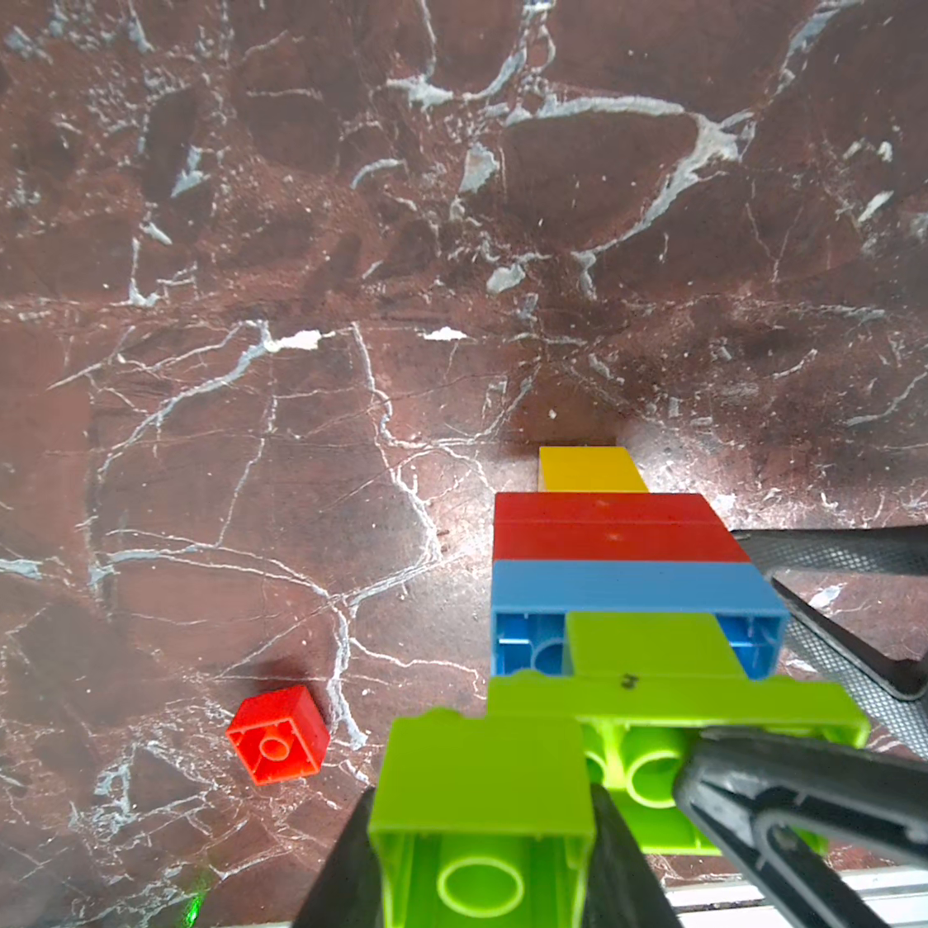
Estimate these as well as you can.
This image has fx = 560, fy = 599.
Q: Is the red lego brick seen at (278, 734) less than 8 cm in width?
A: Yes
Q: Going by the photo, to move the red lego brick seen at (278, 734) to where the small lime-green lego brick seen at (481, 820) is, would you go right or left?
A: right
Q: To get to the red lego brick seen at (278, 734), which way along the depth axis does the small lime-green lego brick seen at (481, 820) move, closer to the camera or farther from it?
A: farther
